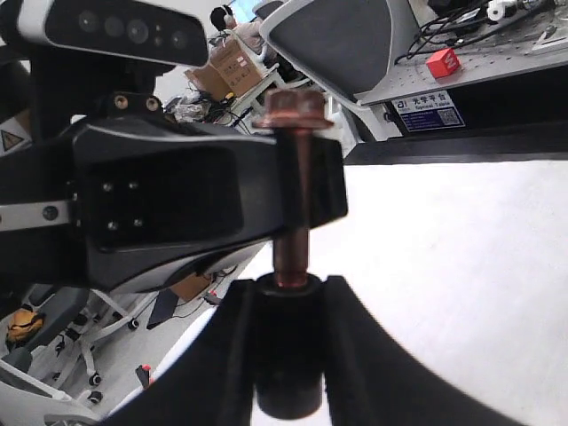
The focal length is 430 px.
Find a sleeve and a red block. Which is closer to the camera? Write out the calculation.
Sleeve: at (286, 356), depth ≈ 10.6 cm
Red block: at (441, 62), depth ≈ 65.3 cm
Compare the depths: 10.6 < 65.3
Answer: sleeve
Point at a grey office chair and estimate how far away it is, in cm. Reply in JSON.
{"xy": [337, 40], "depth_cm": 119.2}
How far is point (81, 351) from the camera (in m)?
2.347
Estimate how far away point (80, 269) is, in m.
0.151
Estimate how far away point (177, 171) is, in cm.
12.4
